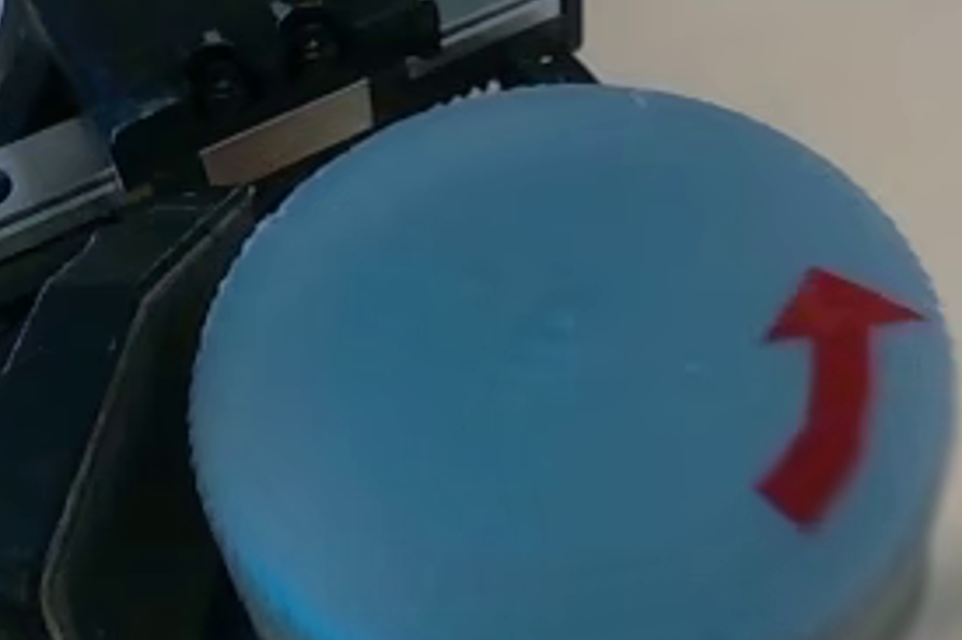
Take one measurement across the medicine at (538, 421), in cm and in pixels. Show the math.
Physical span: about 5.3 cm
Edge pixels: (202, 357), (937, 497)
Span in the image = sqrt((937 - 202)^2 + (497 - 357)^2) = 748 px
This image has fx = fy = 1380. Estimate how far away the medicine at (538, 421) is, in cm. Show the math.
Distance from the camera = focal length * physical span / span in the image = 1380 * 5.3 / 748 = 9.8 cm
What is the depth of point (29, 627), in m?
0.080
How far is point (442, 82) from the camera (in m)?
0.167
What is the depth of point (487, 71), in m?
0.172
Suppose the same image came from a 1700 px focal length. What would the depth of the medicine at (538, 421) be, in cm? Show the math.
Distance from the camera = focal length * physical span / span in the image = 1700 * 5.3 / 748 = 12.0 cm
